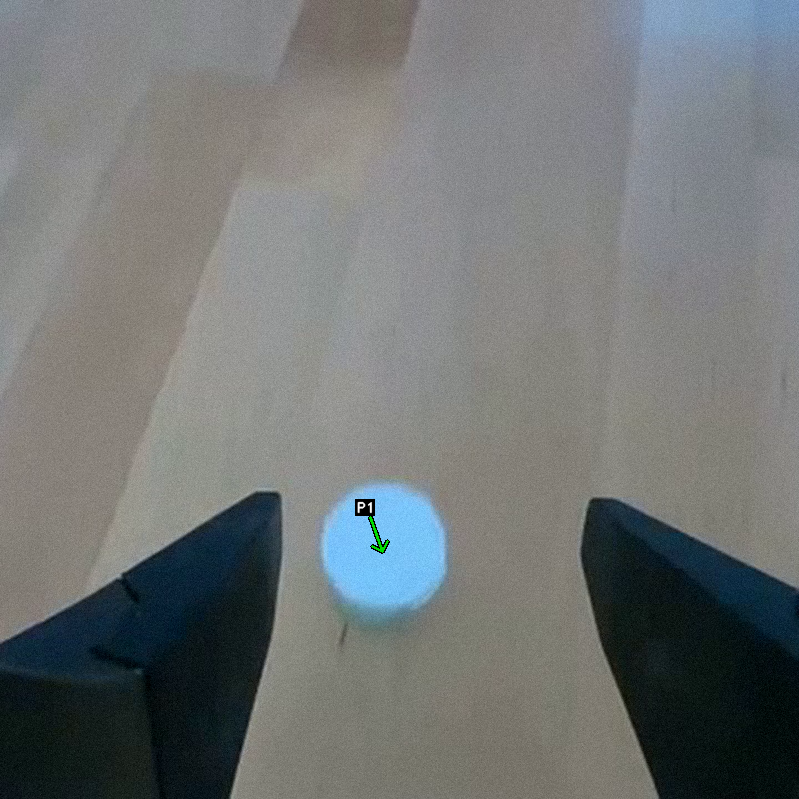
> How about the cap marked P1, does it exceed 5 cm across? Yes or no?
no
